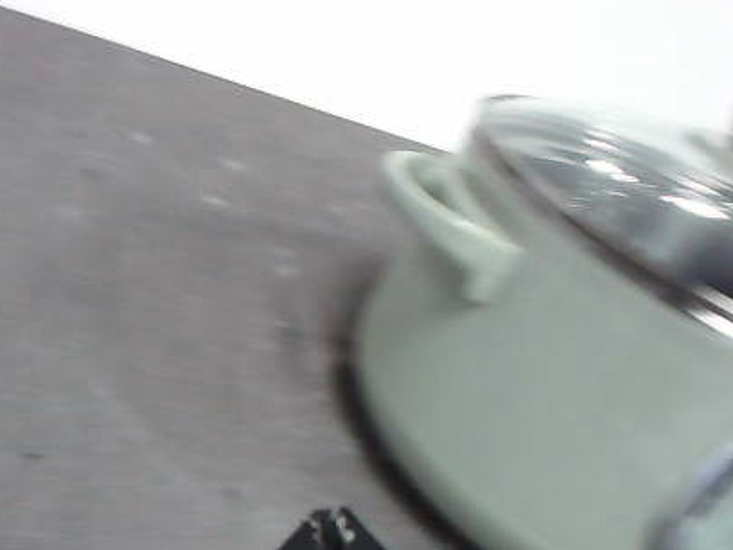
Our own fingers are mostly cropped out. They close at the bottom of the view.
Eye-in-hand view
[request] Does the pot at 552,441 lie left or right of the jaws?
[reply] right
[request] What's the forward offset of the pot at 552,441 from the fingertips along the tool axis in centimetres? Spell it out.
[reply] fourteen centimetres
